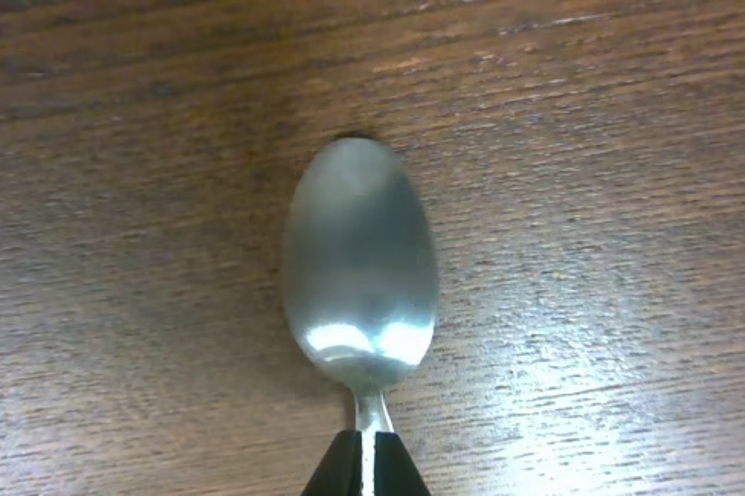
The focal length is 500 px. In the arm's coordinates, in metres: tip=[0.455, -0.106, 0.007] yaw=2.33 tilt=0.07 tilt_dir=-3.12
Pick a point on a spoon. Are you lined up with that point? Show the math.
Spoon: at (359, 252)
Going straight down, the gripper lands at: (360, 413)
Offset right in the image: about 0.000 m
Offset up in the image: about 0.039 m
Image right, in the arm's axes = (cos(yaw), sin(yaw)) = (cos(2.33), sin(2.33)) = (-0.688, 0.725)
Image up, in the arm's axes = (-sin(yaw), cos(yaw)) = (-0.725, -0.688)
Move = offset right * image right + offset up * image up = 0.000 * (-0.688, 0.725) + 0.039 * (-0.725, -0.688) = (-0.028, -0.027) m
Target = tip + move = (0.455, -0.106) + (-0.028, -0.027) = (0.427, -0.133) m
Distance to move = sqrt((-0.028)^2 + (-0.027)^2) = 0.039 m
Lined up (within 0.02 m)? 0.039 >= 0.02, so no
